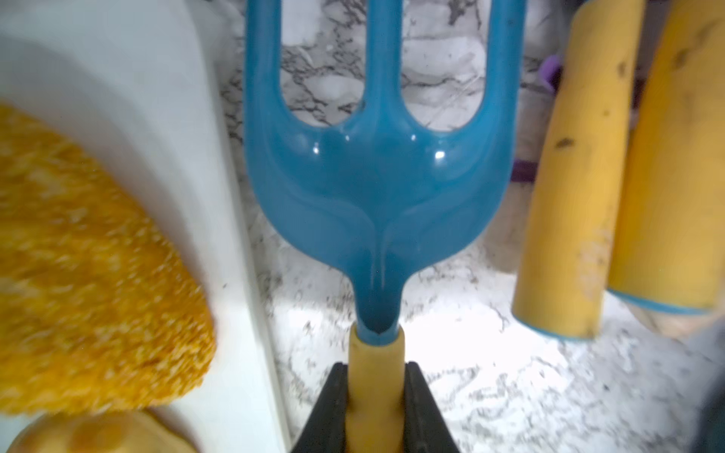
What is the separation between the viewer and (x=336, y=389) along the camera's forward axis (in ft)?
0.25

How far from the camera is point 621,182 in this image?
0.259ft

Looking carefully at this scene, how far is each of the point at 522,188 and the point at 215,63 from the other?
134 mm

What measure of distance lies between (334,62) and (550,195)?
92mm

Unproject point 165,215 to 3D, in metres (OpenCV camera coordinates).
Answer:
(-0.092, -0.006, 0.113)

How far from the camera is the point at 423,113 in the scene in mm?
102

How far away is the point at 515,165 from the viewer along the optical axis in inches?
3.95

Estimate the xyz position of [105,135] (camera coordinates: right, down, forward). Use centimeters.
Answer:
(-11.1, -3.8, 10.6)

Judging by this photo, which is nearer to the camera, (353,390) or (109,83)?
(353,390)

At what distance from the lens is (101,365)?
3.47 inches

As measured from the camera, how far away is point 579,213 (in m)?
0.08

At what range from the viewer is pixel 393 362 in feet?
0.23

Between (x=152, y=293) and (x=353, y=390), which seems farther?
(x=152, y=293)

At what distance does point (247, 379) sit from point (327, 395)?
79 millimetres

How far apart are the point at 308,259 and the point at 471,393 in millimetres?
101

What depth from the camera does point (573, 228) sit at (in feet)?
0.26

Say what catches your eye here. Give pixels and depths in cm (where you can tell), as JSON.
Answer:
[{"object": "blue rake", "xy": [377, 177]}, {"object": "smooth white tray", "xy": [177, 117], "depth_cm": 10.5}]

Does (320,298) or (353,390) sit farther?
(320,298)
